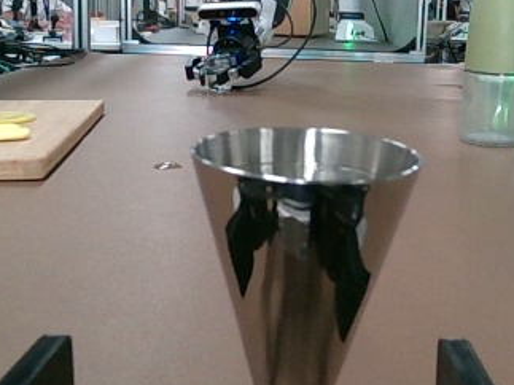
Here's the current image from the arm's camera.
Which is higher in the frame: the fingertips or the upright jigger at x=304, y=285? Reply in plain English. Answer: In the frame, the upright jigger at x=304, y=285 appears higher than the fingertips.
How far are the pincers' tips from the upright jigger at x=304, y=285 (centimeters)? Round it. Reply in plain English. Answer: Straight-line range from the fingertips to the upright jigger at x=304, y=285: 6 centimeters.
